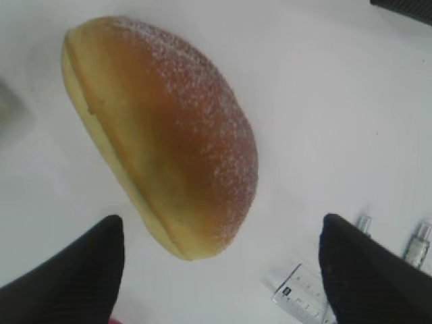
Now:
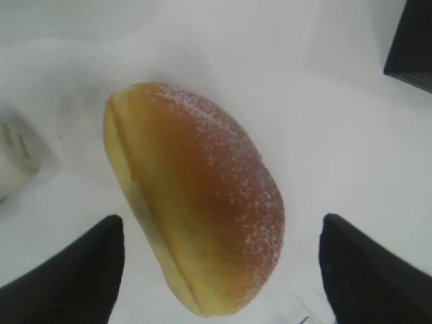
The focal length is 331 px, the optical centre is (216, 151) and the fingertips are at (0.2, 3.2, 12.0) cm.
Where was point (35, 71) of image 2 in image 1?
out of view
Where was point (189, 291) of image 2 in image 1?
[164, 230]
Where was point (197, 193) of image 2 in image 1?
[157, 123]
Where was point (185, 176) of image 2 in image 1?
[143, 105]
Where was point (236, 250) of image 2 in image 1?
[205, 182]
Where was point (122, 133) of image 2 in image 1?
[76, 65]
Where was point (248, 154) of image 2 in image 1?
[210, 80]
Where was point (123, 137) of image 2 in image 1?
[77, 69]
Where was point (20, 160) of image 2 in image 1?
out of view
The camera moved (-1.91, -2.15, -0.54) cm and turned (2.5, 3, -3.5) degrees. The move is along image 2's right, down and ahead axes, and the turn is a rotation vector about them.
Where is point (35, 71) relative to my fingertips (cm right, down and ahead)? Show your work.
Same point in image 1: out of view, so can't triangulate
Estimated depth ≈ 15.1 cm
Right of the camera = (x - centre x) · depth / focal length = (35 - 216) · 15.1 / 331 = -8.3 cm
Down from the camera = (y - centre y) · depth / focal length = (71 - 151) · 15.1 / 331 = -3.6 cm
From the fingertips = (right, down, depth) - fingertips = (-8.3, -3.6, 15.1) - (0.2, 3.2, 12.0) = (-8.5, -6.8, 3.1) cm
Would the fingertips close on that exact spot? no
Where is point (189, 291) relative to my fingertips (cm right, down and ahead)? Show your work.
Same point in image 1: (164, 230)
Lens distortion: small
Corrected for the turn = (164, 230) rotated by (-2.5, -3, 3.5) degrees = (140, 242)
Parallax in x = 140 - 189 = -49 px
Pixels from centre = 140 - 216 = -76 px
Depth = (focal length · move right - pixels from centre · move ahead) / parallax = (331 · (-1.91) - (-76) · (-0.54)) / (-49) = (-632.21 - 41.04) / (-49) = -673.25 / (-49) = 13.7 cm
Right of the camera = (x - centre x) · depth / focal length = (189 - 216) · 13.7 / 331 = -1.1 cm
Down from the camera = (y - centre y) · depth / focal length = (291 - 151) · 13.7 / 331 = 5.8 cm
From the fingertips = (right, down, depth) - fingertips = (-1.1, 5.8, 13.7) - (0.2, 3.2, 12.0) = (-1.3, 2.6, 1.7) cm
Would the fingertips close on that exact spot? no
